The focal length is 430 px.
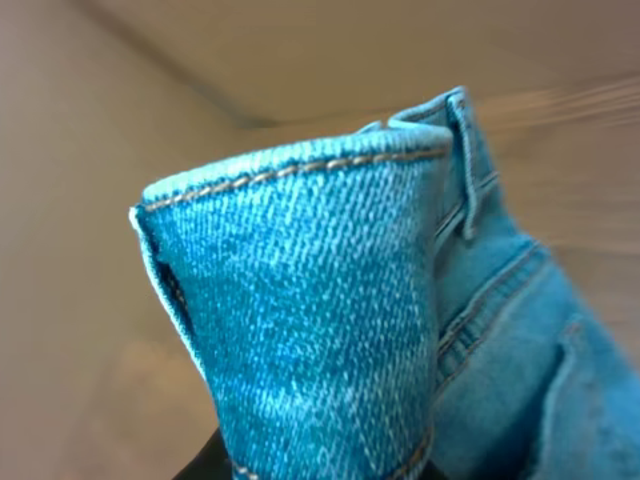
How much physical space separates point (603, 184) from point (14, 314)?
666 millimetres

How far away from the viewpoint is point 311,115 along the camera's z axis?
0.62m

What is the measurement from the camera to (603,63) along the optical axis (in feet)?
1.18

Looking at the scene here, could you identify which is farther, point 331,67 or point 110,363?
point 110,363

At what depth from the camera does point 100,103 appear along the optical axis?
0.60 meters

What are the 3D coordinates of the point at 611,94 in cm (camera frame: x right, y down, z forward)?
(24.3, -12.2, 36.1)

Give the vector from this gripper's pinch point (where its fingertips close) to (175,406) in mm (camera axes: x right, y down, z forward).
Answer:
(-172, 165, 419)

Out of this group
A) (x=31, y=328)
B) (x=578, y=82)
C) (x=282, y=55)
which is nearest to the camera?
(x=578, y=82)

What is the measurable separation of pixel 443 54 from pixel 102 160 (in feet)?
1.55

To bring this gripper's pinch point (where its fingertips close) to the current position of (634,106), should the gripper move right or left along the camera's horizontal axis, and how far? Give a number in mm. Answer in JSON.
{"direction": "right", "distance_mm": 251}

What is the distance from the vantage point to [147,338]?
62.5 centimetres

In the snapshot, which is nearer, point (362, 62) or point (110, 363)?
point (362, 62)

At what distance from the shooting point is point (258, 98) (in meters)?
0.63

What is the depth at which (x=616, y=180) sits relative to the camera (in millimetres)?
326

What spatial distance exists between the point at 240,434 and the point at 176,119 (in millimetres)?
683

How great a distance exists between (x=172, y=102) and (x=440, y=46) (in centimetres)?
43.1

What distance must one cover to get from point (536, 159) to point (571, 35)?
10.0 centimetres

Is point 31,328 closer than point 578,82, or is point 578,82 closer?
point 578,82

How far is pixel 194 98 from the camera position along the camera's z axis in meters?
0.69

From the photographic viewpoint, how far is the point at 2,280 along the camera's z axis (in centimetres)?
53.8

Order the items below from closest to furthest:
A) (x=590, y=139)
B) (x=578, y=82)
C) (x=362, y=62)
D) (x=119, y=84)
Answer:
1. (x=590, y=139)
2. (x=578, y=82)
3. (x=362, y=62)
4. (x=119, y=84)

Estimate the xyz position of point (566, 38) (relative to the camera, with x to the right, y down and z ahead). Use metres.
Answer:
(0.199, -0.164, 0.351)

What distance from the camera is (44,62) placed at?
0.55 m

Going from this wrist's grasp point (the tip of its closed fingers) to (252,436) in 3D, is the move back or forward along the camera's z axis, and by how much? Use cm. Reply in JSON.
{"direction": "back", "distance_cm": 3.2}

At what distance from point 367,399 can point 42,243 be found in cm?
63.0

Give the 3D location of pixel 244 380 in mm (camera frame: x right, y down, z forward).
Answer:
(-11, 21, 64)

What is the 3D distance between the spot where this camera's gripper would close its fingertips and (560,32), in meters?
0.38
